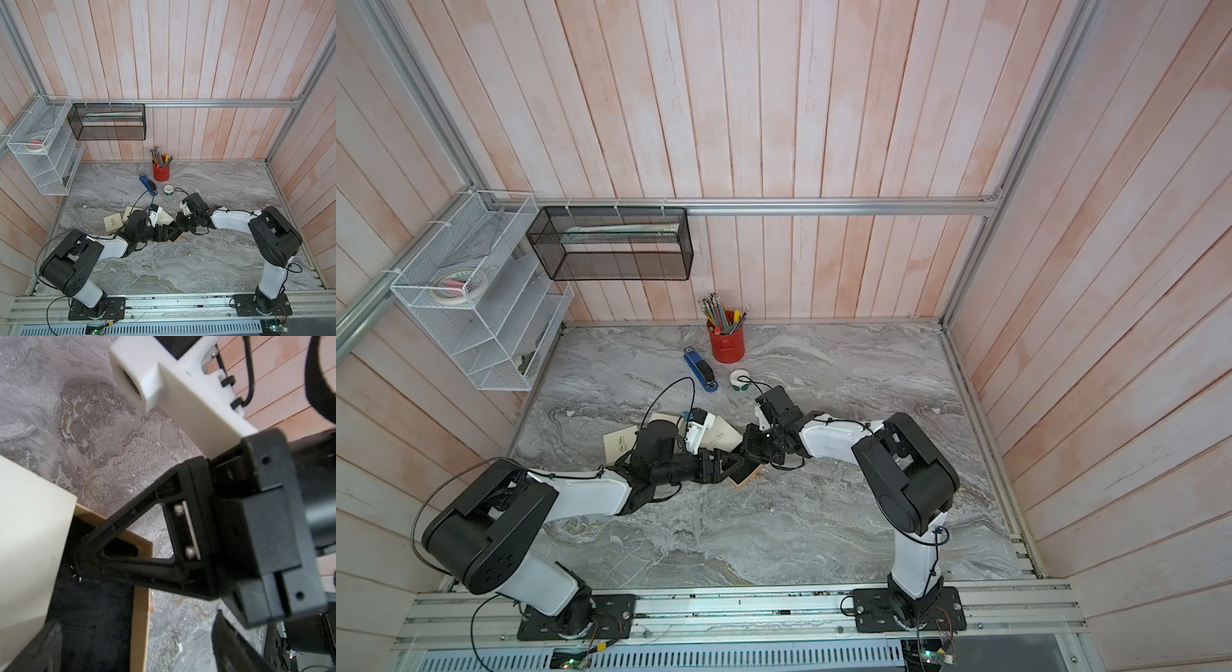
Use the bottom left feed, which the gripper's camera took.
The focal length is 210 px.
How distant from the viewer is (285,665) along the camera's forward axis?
0.366 m

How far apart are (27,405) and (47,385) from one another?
30 mm

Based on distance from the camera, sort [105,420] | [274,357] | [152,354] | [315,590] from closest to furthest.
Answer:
[315,590] < [152,354] < [105,420] < [274,357]

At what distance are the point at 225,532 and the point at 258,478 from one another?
0.025 metres

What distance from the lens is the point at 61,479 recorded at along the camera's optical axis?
0.479 feet

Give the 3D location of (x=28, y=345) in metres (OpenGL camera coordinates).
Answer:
(-0.113, 0.119, -0.153)

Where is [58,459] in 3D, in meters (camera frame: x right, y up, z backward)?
(-0.084, 0.031, -0.148)

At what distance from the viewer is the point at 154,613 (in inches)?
7.25

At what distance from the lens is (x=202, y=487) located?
0.314ft

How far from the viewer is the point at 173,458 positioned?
292mm

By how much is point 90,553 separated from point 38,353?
0.541 ft

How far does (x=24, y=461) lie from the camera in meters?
0.127

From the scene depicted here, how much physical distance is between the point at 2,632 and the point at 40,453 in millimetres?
109

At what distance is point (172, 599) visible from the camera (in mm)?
208

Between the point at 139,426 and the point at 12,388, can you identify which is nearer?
the point at 12,388

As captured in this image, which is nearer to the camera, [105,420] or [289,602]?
[289,602]

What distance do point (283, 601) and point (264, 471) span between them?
0.043 m

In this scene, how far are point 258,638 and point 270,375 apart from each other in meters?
0.562

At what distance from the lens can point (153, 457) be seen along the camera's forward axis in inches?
10.00

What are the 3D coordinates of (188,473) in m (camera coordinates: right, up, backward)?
(0.008, 0.013, -0.096)

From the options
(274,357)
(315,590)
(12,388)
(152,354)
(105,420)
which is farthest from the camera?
(274,357)

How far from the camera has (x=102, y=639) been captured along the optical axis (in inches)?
5.14

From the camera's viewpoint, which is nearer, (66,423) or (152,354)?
(152,354)
